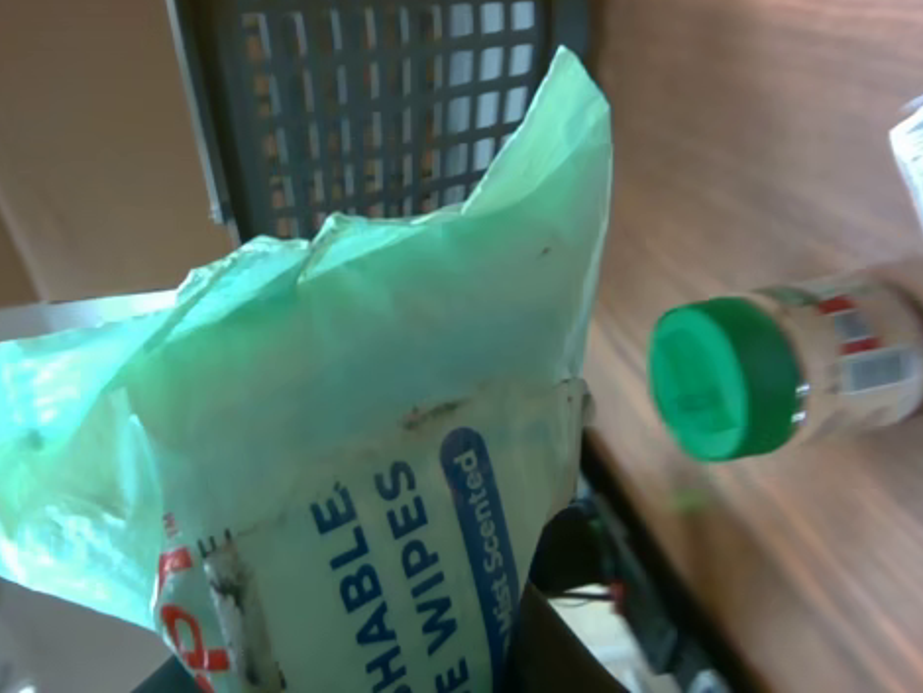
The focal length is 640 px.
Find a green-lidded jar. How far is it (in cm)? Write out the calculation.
Location: (790, 366)
Opposite edges: (774, 288), (805, 438)
Size in pixels = √((805 − 774)² + (438 − 288)²) = 153 px
Actual size ≈ 5.9 cm
Depth = focal length × actual size ÷ size in pixels = 640 × 5.9 ÷ 153 = 24.7 cm
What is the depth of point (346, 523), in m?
0.061
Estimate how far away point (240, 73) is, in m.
0.397
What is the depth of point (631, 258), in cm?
44.1
